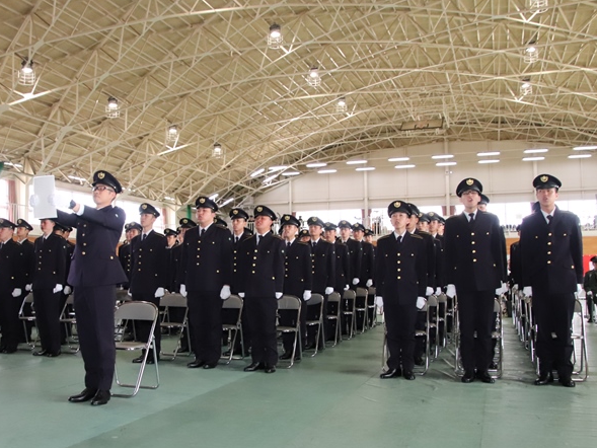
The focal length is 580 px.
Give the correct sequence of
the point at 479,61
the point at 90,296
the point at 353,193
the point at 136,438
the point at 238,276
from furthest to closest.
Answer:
1. the point at 353,193
2. the point at 479,61
3. the point at 238,276
4. the point at 90,296
5. the point at 136,438

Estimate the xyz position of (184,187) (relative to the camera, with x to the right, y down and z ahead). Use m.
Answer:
(-6.83, -2.22, 34.38)

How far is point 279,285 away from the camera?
671cm

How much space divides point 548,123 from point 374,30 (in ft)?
47.5

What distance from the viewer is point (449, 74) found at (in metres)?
25.3

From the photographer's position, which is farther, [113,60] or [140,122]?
[140,122]

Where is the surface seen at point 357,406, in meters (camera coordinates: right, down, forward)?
(0.48, 1.49, 4.76)

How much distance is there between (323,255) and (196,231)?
7.45 ft

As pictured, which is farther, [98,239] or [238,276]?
[238,276]

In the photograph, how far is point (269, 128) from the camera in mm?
30120

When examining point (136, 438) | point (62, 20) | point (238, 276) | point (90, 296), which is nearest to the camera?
point (136, 438)

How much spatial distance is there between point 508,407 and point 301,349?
328 centimetres

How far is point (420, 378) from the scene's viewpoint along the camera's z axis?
6113mm

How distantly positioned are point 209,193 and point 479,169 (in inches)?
661

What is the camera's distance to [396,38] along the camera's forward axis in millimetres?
21729

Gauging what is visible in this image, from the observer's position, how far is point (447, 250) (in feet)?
20.0

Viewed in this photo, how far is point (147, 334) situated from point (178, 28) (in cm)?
1331

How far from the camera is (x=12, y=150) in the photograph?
75.9ft

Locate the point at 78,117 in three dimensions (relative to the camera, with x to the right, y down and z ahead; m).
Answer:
(-8.92, -4.34, 22.90)

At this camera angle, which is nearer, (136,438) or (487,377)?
(136,438)

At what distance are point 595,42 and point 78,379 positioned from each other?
21.5m

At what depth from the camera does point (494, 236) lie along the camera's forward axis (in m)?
5.99

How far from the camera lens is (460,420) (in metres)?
4.36
